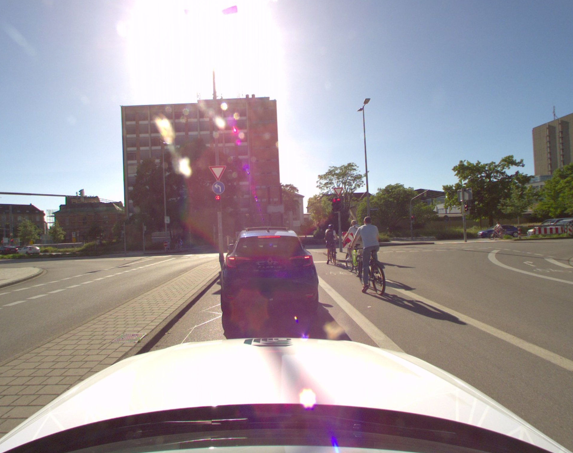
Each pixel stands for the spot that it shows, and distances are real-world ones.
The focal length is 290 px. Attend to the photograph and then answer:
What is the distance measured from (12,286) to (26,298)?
152 inches

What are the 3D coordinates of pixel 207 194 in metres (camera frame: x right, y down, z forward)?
(-14.10, -5.51, 50.02)

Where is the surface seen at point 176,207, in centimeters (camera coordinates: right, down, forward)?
(-1896, -312, 4767)

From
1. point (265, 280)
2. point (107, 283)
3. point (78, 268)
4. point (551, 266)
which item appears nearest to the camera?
point (265, 280)

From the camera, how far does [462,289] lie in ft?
23.9

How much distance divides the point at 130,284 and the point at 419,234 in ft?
145

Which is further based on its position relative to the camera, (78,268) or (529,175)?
(529,175)

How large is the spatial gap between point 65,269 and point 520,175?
2236 inches

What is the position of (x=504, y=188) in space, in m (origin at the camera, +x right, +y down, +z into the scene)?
(31.95, -5.57, 45.71)

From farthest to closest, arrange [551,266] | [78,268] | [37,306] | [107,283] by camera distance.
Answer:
1. [78,268]
2. [551,266]
3. [107,283]
4. [37,306]

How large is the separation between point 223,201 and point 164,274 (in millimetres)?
44224

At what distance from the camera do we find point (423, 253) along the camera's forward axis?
52.4ft

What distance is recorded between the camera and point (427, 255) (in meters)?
15.1

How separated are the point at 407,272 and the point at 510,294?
3415 mm

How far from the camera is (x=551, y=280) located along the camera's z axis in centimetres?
845

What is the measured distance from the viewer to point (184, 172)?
49.1 meters

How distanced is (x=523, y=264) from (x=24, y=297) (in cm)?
1638

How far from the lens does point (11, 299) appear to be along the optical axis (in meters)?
7.14

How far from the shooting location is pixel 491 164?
5012 centimetres

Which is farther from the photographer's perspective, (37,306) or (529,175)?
(529,175)

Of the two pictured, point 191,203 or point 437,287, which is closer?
point 437,287

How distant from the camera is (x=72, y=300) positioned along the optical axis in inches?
259

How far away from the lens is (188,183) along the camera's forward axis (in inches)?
2009
